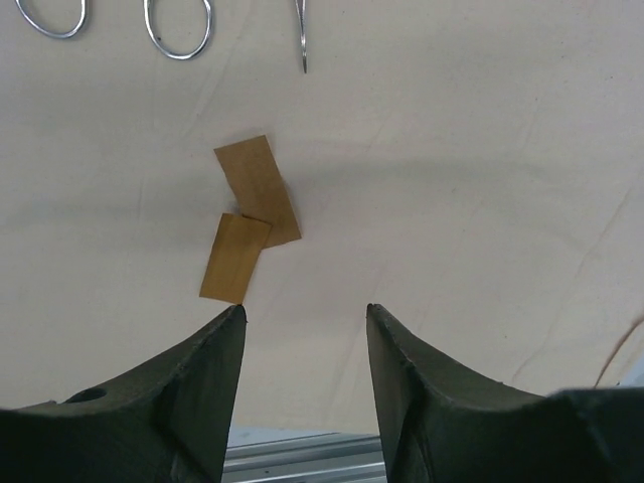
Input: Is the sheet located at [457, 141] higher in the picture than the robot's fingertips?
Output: Yes
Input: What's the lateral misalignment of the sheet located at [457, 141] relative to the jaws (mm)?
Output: Right 72 mm
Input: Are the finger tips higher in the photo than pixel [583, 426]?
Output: Yes
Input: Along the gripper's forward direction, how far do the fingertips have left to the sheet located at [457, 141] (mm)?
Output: Approx. 85 mm
